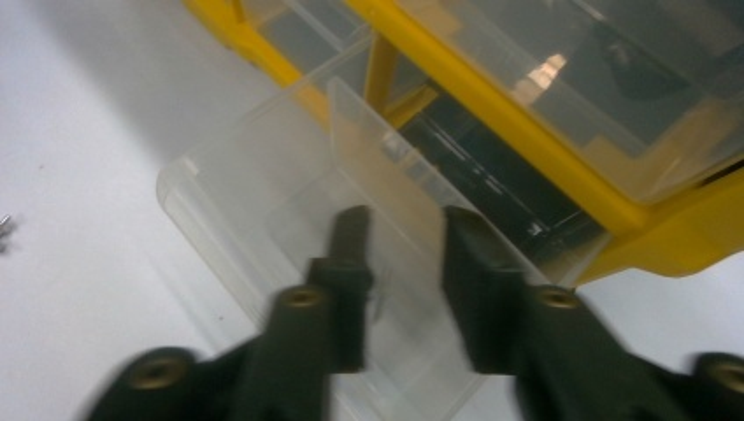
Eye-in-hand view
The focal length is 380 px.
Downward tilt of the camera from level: 66°
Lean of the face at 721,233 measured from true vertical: 0°
